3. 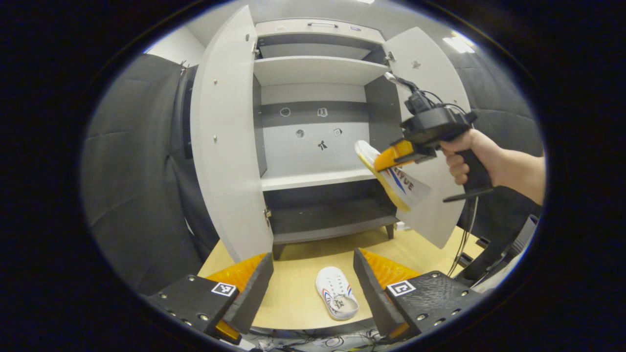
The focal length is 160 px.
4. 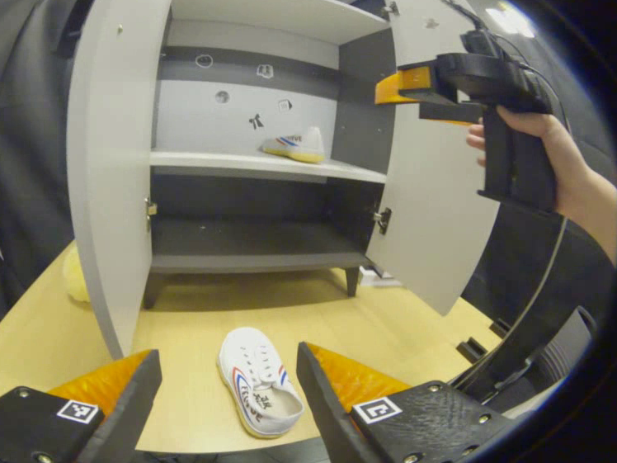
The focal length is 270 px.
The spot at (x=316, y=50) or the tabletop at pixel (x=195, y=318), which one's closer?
tabletop at pixel (x=195, y=318)
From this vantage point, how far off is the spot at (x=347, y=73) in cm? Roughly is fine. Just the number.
57
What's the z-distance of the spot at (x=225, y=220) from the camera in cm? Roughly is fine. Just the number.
61
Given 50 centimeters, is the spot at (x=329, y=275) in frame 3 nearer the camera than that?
Yes
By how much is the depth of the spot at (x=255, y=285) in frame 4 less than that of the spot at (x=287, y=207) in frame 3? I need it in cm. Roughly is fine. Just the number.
9
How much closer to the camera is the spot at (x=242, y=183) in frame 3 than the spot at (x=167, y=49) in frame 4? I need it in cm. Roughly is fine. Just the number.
13
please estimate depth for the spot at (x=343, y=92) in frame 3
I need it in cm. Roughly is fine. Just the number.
56
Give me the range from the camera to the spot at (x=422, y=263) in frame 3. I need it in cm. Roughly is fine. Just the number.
35
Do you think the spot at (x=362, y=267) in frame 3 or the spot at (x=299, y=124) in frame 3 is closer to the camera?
spot at (x=362, y=267) in frame 3
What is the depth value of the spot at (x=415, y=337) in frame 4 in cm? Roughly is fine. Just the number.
49
